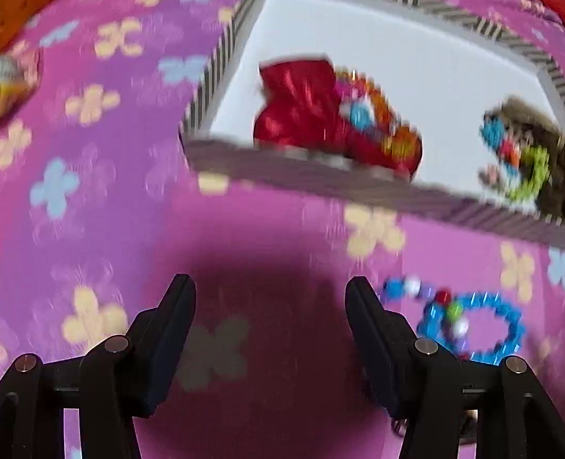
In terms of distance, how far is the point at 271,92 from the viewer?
0.589ft

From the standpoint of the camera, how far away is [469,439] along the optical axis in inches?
4.90

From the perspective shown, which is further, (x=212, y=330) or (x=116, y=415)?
(x=212, y=330)

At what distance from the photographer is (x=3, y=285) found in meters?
0.139

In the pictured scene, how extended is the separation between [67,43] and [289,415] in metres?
0.336

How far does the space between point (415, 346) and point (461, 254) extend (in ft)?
0.396

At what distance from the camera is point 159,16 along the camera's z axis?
0.757 ft

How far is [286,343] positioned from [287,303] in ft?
0.065

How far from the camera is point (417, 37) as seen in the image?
0.823 ft

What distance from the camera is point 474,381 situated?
0.068 m

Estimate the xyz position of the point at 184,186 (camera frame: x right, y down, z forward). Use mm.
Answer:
(-55, -24, 174)

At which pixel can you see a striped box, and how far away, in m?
(405, 191), 0.152 m

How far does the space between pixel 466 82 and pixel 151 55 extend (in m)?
0.270

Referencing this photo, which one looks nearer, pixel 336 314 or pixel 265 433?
pixel 265 433

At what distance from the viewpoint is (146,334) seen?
83 millimetres

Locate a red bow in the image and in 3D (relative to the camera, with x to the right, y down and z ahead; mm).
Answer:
(295, 109), at (7, -67, 175)

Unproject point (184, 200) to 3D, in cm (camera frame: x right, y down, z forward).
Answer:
(-5.4, -1.5, 17.1)

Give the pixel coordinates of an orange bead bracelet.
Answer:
(384,120)

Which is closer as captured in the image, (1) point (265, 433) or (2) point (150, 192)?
(1) point (265, 433)

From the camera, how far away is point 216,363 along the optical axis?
14.1cm
